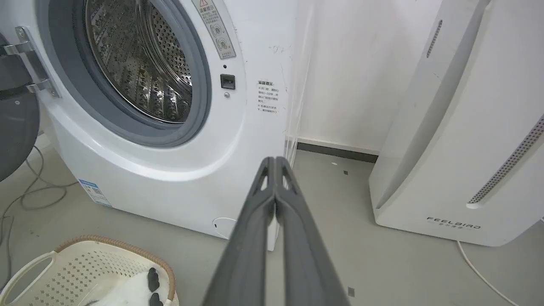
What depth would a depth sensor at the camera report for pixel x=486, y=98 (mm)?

373

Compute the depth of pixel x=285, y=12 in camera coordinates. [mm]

235

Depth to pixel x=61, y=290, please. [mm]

440

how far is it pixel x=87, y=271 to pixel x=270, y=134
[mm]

573

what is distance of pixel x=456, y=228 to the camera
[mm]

591

